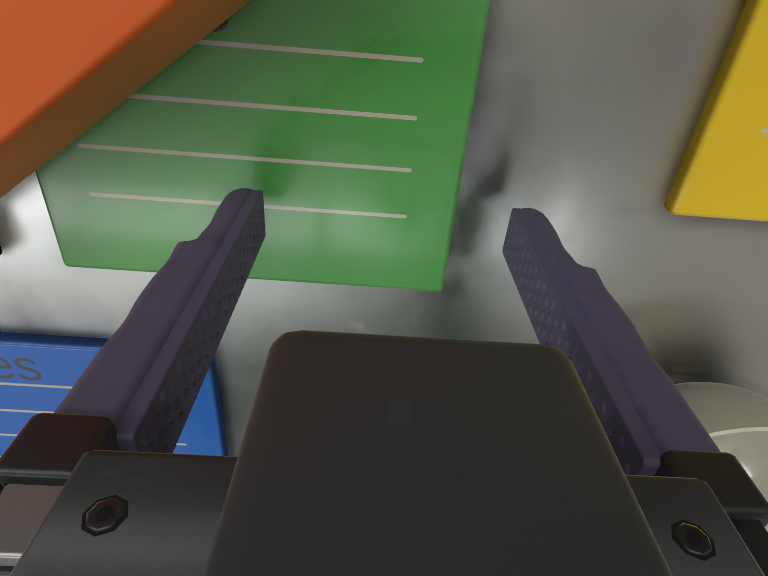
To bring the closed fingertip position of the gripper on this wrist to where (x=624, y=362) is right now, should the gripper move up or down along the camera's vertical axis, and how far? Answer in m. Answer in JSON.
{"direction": "down", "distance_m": 0.037}

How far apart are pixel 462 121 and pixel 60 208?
0.483 ft

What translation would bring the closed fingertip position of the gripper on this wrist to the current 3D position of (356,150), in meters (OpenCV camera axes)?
(-0.010, -0.025, 0.002)

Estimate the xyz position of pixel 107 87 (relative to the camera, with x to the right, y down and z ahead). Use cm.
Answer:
(-7.0, -5.1, 12.7)

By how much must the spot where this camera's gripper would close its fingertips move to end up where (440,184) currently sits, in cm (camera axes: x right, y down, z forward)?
(1.9, -1.4, 0.9)

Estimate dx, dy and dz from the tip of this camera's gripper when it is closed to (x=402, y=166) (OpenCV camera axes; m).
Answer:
(0.005, -0.020, 0.005)

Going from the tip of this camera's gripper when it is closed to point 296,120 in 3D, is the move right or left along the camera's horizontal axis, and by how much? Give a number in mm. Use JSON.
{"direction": "left", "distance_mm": 30}

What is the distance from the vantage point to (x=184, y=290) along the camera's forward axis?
0.11 m

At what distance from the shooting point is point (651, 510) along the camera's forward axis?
6.1 centimetres

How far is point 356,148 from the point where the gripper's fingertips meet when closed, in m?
0.03

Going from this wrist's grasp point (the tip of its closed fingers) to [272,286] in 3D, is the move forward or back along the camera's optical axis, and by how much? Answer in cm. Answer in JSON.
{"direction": "forward", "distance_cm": 4.2}

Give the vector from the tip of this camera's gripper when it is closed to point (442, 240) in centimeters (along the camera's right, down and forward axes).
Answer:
(2.1, 0.4, 2.0)

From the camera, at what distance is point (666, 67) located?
0.532 ft

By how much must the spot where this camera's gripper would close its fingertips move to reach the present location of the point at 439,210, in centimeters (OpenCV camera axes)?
(1.9, -0.6, 1.4)

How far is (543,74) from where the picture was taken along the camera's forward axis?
164 mm

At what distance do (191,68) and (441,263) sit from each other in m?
0.11

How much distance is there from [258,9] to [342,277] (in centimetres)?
9.5

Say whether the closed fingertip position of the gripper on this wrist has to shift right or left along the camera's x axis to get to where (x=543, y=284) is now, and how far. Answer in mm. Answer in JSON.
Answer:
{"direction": "right", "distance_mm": 41}

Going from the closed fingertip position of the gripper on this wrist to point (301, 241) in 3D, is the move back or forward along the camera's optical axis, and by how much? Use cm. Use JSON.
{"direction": "forward", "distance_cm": 2.1}

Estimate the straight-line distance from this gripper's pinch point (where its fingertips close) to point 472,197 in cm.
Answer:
3.9
